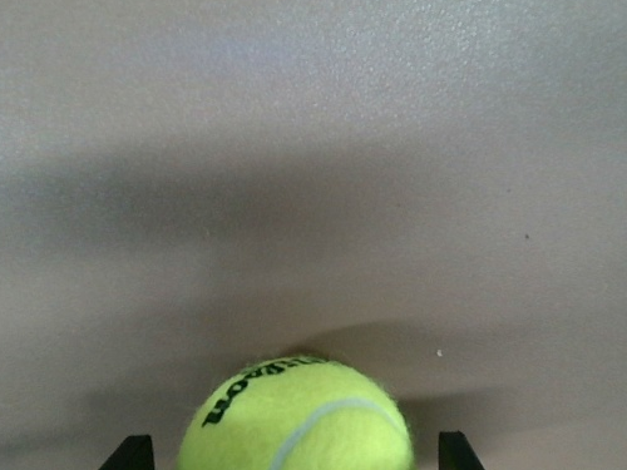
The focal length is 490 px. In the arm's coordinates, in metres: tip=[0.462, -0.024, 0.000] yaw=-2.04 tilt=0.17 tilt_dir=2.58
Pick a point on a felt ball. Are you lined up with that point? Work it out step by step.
Felt ball: pixel (296, 463)
Spot straight below the gripper: (298, 437)
Error right in the image: about 0.003 m
Error up in the image: about 0.024 m (measured in the arm's xy plane; from this camera angle, the point appears below the landing spot)
Image right, in the arm's axes = (cos(yaw), sin(yaw)) = (cos(-2.04), sin(-2.04)) = (-0.452, -0.892)
Image up, in the arm's axes = (-sin(yaw), cos(yaw)) = (0.892, -0.452)
Move = error right * image right + error up * image up = 0.003 * (-0.452, -0.892) + 0.024 * (0.892, -0.452) = (0.020, -0.014) m
Goal = tip + move = (0.462, -0.024) + (0.020, -0.014) = (0.482, -0.038) m
Length of the move = sqrt(0.020^2 + (-0.014)^2) = 0.024 m
Lined up (within 0.02 m)? 0.024 >= 0.02, so no
